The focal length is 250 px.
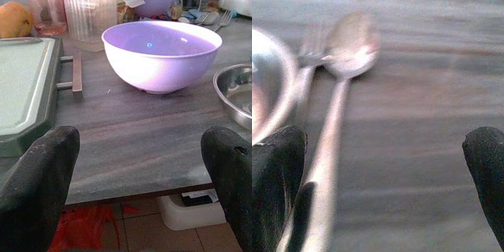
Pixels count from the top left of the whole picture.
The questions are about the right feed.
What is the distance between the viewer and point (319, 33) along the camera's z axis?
0.701 ft

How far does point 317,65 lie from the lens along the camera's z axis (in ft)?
0.57

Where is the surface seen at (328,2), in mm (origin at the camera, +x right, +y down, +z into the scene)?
(-55, -137, 272)

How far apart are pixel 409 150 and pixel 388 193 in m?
0.03

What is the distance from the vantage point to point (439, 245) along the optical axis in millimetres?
107

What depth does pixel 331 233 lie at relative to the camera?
10.3 cm

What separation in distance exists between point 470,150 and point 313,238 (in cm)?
7.1

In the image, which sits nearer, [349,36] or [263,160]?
[263,160]

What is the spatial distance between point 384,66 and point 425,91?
0.125 feet

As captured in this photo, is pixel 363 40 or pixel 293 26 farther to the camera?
pixel 293 26

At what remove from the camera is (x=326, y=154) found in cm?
12.7

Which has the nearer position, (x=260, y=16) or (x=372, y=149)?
(x=372, y=149)

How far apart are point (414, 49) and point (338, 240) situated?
0.17 metres

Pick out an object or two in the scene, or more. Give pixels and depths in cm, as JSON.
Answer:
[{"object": "spoon", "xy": [344, 63], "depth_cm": 17.5}]

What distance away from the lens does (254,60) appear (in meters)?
0.15

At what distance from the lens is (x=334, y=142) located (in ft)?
0.44

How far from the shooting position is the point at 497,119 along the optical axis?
0.17 meters

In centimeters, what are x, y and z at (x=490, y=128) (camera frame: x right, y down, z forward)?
(4.2, 0.1, 9.6)
